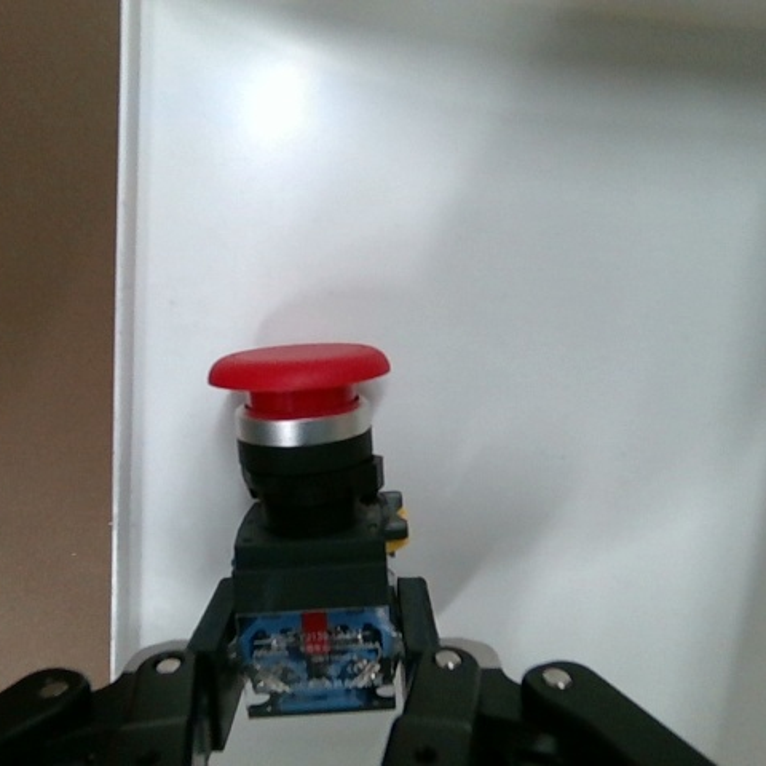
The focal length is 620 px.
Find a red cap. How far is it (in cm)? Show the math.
Position in the image: (307, 379)
Opposite edges: (218, 386), (375, 377)
Span in the image = √((375 - 218)² + (386 - 377)²) = 157 px
True span ≈ 3.3 cm
Depth = focal length × true span / span in the image = 620 × 3.3 / 157 = 13.0 cm
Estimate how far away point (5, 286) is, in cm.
29.3
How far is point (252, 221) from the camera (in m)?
0.152
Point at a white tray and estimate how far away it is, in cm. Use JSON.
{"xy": [591, 224], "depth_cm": 15.7}
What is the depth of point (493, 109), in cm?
15.1
